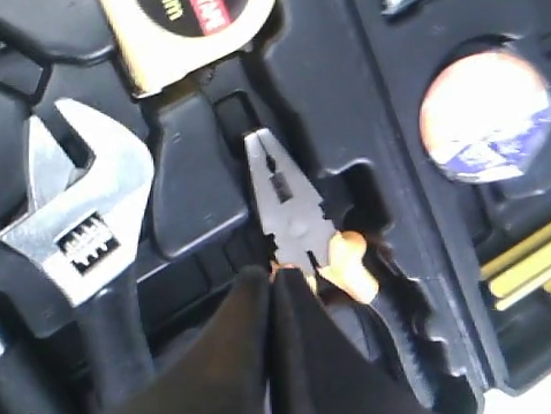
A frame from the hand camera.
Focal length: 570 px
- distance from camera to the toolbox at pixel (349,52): 0.205 meters.
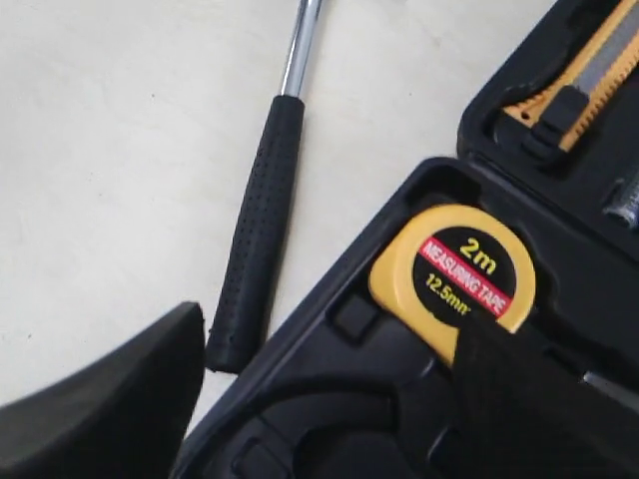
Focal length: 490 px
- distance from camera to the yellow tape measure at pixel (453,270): 0.195 meters.
